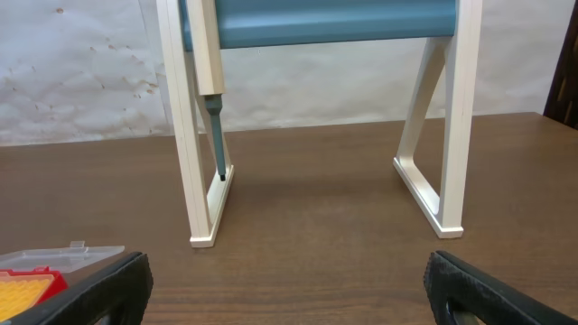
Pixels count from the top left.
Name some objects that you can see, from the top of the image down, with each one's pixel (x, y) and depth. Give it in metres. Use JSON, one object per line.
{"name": "clear plastic lid", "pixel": [77, 256], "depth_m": 0.339}
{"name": "red and yellow box", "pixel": [20, 292], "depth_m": 0.233}

